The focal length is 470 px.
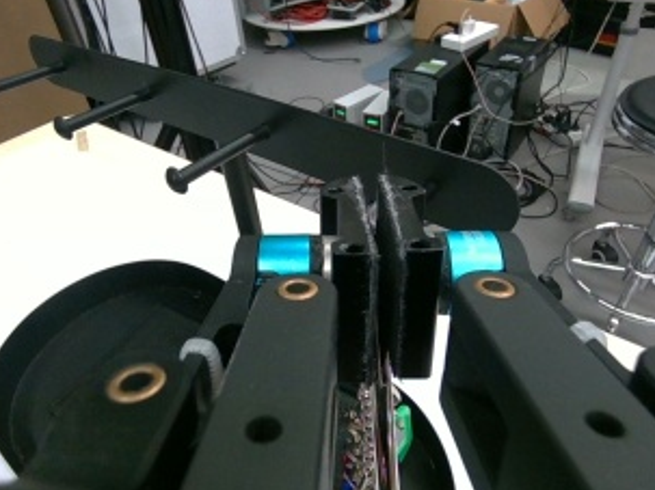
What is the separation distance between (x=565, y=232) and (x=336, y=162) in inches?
53.97

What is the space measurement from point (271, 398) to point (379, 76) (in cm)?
236.8

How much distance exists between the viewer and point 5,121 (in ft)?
5.443

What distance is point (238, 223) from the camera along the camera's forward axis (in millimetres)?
227

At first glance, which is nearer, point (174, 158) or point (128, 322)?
point (128, 322)

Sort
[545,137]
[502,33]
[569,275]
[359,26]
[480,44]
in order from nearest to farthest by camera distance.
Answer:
[569,275]
[480,44]
[545,137]
[502,33]
[359,26]

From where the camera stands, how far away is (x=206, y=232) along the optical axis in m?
0.421

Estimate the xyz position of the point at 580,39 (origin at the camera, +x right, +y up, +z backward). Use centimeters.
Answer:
(124.2, 101.0, -227.9)

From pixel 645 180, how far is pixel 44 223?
1683 millimetres

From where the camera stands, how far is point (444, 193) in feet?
0.448

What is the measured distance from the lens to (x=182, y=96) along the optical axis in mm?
189

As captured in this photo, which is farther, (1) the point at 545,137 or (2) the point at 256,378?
(1) the point at 545,137

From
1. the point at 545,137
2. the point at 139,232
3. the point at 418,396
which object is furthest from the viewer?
the point at 545,137

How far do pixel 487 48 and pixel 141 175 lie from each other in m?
1.449

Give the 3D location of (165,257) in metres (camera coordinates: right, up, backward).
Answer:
(-0.137, -0.011, -0.399)

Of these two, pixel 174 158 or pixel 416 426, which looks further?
pixel 174 158

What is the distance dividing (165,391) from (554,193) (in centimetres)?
161.7

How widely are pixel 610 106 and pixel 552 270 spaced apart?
0.609 meters

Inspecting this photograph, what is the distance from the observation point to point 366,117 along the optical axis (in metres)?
1.684

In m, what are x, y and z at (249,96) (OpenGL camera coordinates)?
(-0.028, 0.053, -0.168)

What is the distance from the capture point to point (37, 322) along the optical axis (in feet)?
1.053

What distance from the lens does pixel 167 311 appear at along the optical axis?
1.144ft

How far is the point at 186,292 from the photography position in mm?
358
